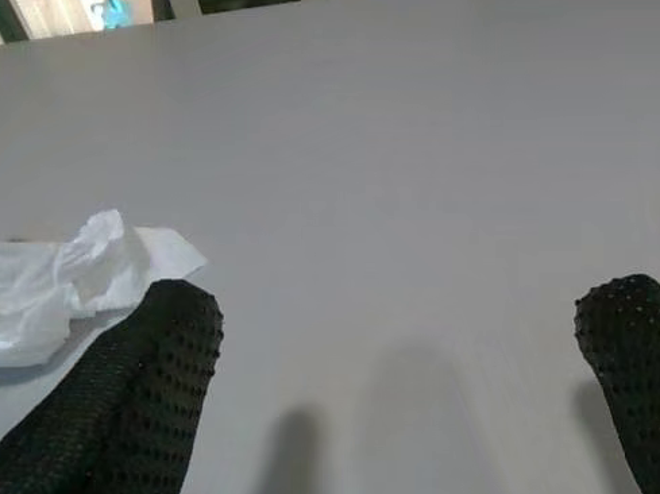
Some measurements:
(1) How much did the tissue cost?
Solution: Can't tell from the photo.
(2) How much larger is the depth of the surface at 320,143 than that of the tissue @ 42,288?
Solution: 95 millimetres
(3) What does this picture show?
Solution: Two dark, textured gripper fingers are over a plain grey-white surface, with a crumpled white tissue on the left.
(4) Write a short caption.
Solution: A gripper above a pale tabletop beside a crumpled tissue.
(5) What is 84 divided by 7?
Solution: It's 12.
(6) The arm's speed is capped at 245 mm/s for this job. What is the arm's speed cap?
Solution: The arm's speed is capped at 245 mm/s.
